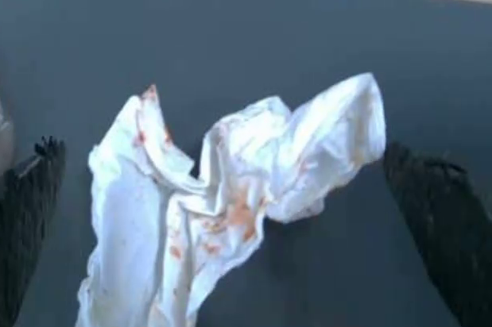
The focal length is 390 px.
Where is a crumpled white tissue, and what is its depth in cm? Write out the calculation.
Position in the image: (211, 209)
Edges: (104, 135), (244, 262)
Size in the image = sqrt((244 - 104)**2 + (262 - 135)**2) = 189 px
Real size ~ 6.4 cm
Distance = focal length * real size / size in the image = 390 * 6.4 / 189 = 13.2 cm
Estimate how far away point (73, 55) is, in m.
0.199
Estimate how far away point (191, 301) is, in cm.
13.3
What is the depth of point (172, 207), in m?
0.139
